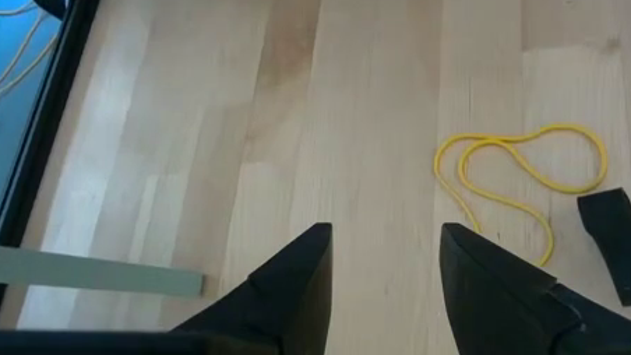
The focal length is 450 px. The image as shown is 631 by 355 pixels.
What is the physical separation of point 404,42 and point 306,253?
23.3cm

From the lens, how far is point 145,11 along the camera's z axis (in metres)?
0.448

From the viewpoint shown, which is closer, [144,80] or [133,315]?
[133,315]

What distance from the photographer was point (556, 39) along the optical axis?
23.8 centimetres

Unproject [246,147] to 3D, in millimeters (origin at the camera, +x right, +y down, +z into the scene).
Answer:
(-49, -22, 327)

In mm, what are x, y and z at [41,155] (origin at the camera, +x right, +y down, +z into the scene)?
(-263, -21, 447)

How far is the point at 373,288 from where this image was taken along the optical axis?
249mm

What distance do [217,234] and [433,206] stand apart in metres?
0.151

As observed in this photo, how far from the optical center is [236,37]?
0.369 m

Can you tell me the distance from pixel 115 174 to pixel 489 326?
0.374 meters

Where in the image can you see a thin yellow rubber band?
[531, 171]

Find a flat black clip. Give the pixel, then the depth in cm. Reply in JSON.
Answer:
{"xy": [626, 245], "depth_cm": 18.0}

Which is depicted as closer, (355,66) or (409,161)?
(409,161)

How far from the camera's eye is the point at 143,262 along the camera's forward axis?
343 millimetres

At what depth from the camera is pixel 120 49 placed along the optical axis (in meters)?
0.449

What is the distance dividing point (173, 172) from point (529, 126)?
0.841ft

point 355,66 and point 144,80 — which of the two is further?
point 144,80

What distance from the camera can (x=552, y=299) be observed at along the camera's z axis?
6.6cm

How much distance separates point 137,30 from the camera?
0.445 meters
